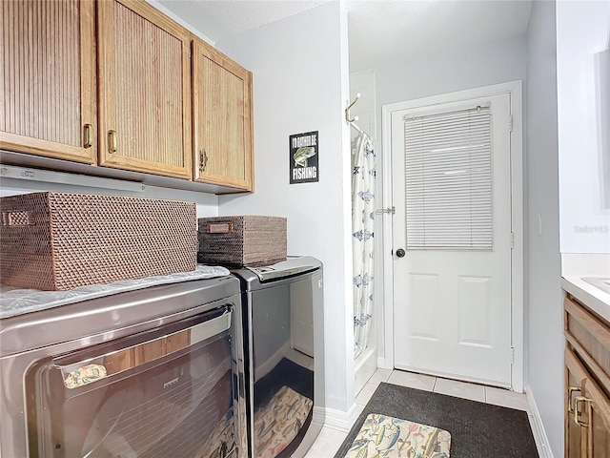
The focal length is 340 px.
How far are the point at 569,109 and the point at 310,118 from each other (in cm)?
124

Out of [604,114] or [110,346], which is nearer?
[110,346]

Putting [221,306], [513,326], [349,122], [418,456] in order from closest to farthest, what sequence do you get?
[221,306]
[418,456]
[349,122]
[513,326]

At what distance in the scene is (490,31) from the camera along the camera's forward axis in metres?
2.34

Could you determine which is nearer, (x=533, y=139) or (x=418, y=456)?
(x=418, y=456)

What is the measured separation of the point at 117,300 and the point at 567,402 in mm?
1613

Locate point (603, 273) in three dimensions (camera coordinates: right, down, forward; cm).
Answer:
(120, 18, 137)

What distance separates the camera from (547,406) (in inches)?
67.6

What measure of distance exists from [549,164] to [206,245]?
5.59ft

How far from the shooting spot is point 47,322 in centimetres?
79

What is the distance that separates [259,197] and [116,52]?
3.52 feet

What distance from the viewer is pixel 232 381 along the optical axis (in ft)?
4.32

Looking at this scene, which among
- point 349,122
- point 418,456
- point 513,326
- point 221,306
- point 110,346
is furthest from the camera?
point 513,326

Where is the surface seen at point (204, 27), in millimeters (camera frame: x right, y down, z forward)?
(-639, -1281, 2178)

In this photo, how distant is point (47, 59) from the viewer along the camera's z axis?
116 centimetres

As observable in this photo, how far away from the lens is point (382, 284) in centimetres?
286

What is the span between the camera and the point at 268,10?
2010 mm

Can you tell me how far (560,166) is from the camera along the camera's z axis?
1439 mm

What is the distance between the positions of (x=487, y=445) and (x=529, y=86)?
215 cm

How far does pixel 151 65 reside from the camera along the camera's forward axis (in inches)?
60.2

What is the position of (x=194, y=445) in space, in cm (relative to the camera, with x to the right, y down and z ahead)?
(-37, 72, 115)

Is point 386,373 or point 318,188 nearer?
point 318,188

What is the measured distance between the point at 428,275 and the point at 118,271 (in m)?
2.27
